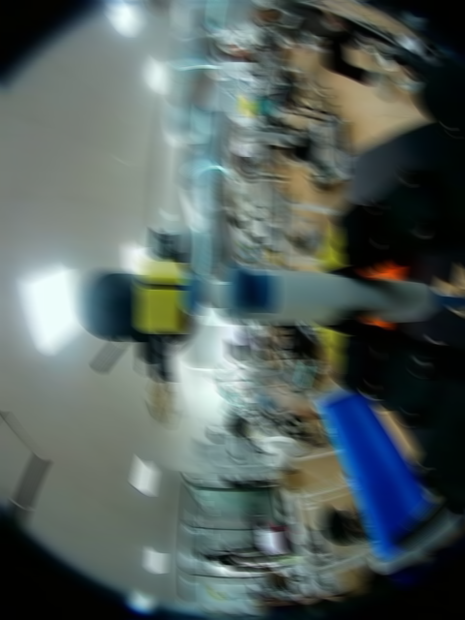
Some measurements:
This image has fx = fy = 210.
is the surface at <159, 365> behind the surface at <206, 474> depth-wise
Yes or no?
No
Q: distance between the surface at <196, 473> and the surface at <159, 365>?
4.88 m
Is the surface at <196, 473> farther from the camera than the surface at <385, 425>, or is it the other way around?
The surface at <196, 473>
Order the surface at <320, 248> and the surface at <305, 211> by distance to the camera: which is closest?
The surface at <320, 248>
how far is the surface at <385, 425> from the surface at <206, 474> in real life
4.82 m
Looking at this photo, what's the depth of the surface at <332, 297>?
0.09 m
